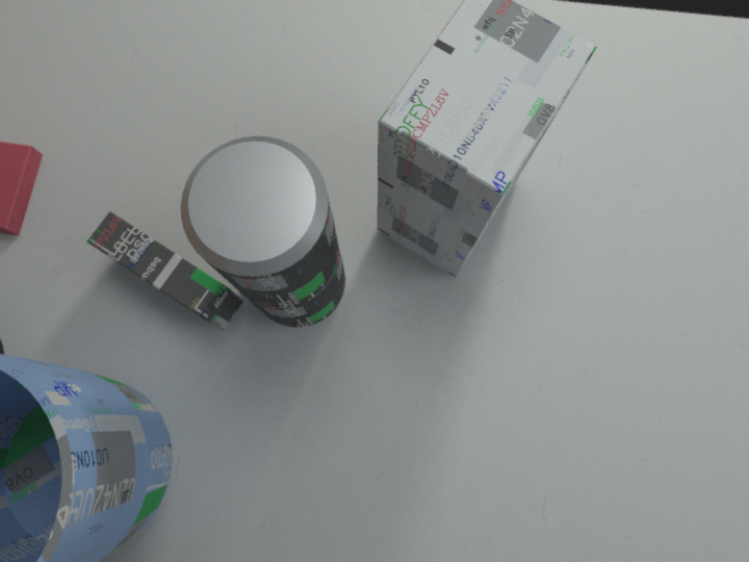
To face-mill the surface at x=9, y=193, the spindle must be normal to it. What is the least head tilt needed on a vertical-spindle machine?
2°.
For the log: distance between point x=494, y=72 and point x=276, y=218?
9.8 centimetres.
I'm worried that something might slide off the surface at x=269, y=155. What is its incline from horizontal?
0°.
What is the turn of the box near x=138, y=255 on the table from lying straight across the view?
33°.
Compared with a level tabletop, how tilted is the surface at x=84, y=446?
90°.
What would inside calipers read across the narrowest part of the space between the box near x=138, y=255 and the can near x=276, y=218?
0.6 centimetres.
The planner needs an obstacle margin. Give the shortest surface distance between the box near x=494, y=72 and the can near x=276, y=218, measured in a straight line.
2.8 centimetres.
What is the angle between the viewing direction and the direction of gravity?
13°.
